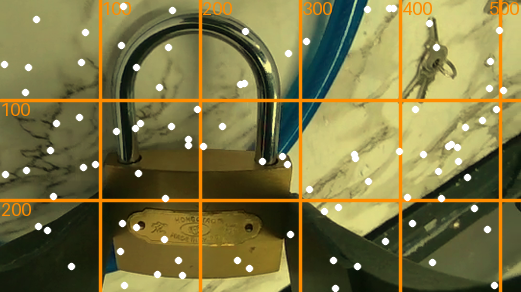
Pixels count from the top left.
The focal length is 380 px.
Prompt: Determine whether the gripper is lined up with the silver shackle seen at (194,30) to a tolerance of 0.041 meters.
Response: No

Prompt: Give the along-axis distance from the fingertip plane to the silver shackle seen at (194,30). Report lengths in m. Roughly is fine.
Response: 0.02 meters

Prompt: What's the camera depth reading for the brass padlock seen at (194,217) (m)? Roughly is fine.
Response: 0.13 meters

